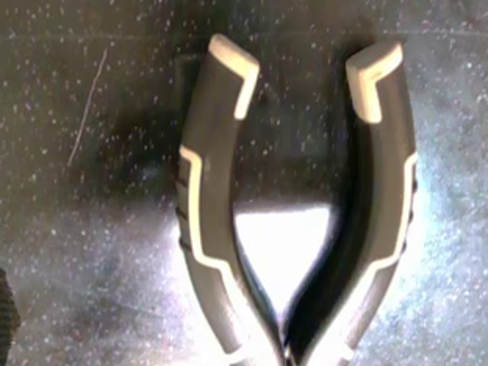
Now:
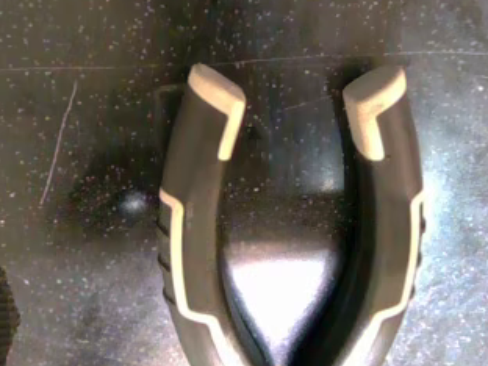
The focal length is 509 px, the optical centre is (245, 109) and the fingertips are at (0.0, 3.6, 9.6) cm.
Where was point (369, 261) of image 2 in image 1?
[366, 217]
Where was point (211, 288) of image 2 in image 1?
[225, 236]
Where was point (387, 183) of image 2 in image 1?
[383, 144]
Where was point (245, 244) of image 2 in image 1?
[254, 202]
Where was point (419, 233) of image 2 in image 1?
[412, 192]
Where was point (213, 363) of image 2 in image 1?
[223, 307]
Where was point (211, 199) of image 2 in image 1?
[227, 154]
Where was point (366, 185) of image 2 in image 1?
[365, 147]
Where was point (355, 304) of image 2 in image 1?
[353, 258]
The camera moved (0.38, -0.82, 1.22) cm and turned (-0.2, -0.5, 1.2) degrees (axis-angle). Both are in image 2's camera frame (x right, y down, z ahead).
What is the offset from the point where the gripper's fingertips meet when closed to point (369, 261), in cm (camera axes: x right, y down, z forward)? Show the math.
Same point in image 1: (366, 217)
Lens distortion: small
Corrected for the turn = (366, 217) rotated by (0.2, 0.5, -1.2) degrees = (373, 213)
Shift in y = 213 − 261 = -48 px
Pixels from centre = 213 − 109 = 104 px
Depth = (focal length × move down − pixels from centre × move ahead) ÷ shift = (509 × (-0.82) − 104 × 1.22) ÷ (-48) = (-417.38 − 126.88) ÷ (-48) = -544.26 ÷ (-48) = 11.3 cm
Right of the camera = (x − centre x) × depth ÷ focal length = (369 − 245) × 11.3 ÷ 509 = 2.8 cm
Down from the camera = (y − centre y) × depth ÷ focal length = (261 − 109) × 11.3 ÷ 509 = 3.4 cm
From the fingertips = (right, down, depth) − fingertips = (2.8, 3.4, 11.3) − (0.0, 3.6, 9.6) = (2.8, -0.2, 1.7) cm
Between the fingers? no
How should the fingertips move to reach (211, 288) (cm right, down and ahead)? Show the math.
Same point in image 1: (225, 236)
Lens distortion: small
Corrected for the turn = (225, 236) rotated by (0.2, 0.5, -1.2) degrees = (232, 234)
Shift in y = 234 − 288 = -54 px
Pixels from centre = 234 − 109 = 125 px
Depth = (focal length × move down − pixels from centre × move ahead) ÷ shift = (509 × (-0.82) − 125 × 1.22) ÷ (-54) = (-417.38 − 152.5) ÷ (-54) = -569.88 ÷ (-54) = 10.6 cm
Right of the camera = (x − centre x) × depth ÷ focal length = (211 − 245) × 10.6 ÷ 509 = -0.7 cm
Down from the camera = (y − centre y) × depth ÷ focal length = (288 − 109) × 10.6 ÷ 509 = 3.7 cm
From the fingertips = (right, down, depth) − fingertips = (-0.7, 3.7, 10.6) − (0.0, 3.6, 9.6) = (-0.7, 0.1, 1.0) cm
Between the fingers? maybe
